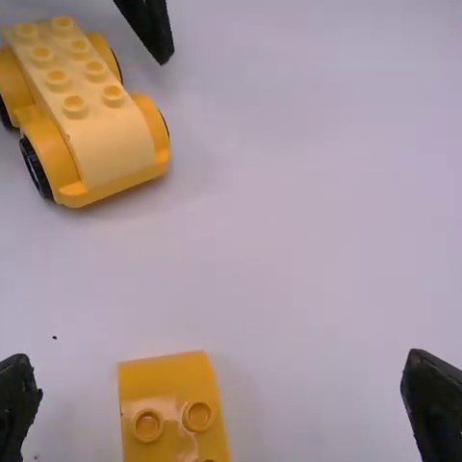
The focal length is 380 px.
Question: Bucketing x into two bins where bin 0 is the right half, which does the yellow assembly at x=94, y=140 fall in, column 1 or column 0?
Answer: Column 1

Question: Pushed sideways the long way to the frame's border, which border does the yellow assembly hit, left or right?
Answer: Right

